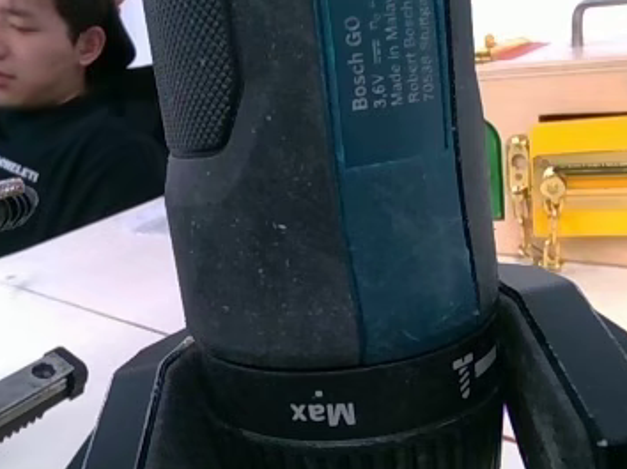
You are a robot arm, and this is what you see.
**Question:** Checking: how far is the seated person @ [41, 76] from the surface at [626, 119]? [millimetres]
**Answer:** Looks like 744 millimetres.

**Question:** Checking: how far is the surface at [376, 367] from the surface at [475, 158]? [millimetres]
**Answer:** Looks like 25 millimetres.

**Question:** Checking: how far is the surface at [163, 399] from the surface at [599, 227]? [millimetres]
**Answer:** Looks like 387 millimetres.

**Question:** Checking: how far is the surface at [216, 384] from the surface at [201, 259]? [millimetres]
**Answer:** Looks like 15 millimetres.

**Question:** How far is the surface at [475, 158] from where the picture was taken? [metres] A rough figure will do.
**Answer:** The depth is 0.08 metres.

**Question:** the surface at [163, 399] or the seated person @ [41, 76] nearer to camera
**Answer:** The surface at [163, 399] is nearer.

